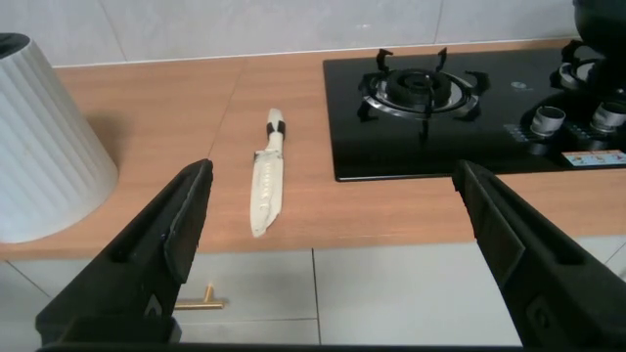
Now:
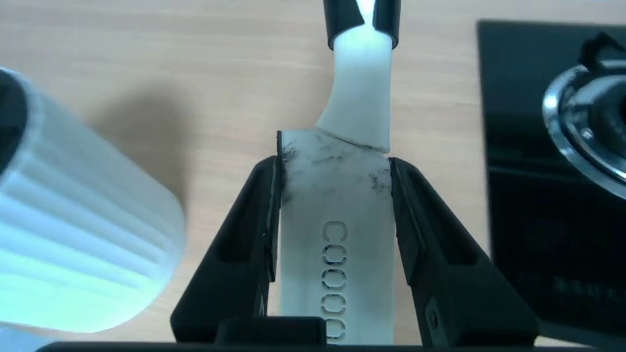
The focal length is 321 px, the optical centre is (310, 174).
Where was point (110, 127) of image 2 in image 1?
hidden
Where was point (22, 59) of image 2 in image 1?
out of view
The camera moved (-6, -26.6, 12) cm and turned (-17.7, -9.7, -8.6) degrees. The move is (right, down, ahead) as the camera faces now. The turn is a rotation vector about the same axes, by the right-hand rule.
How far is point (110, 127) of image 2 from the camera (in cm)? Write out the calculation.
In image 1: hidden, so can't triangulate
Depth ≈ 48.6 cm
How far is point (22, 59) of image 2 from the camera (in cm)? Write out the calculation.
In image 1: out of view, so can't triangulate
Depth ≈ 58.0 cm
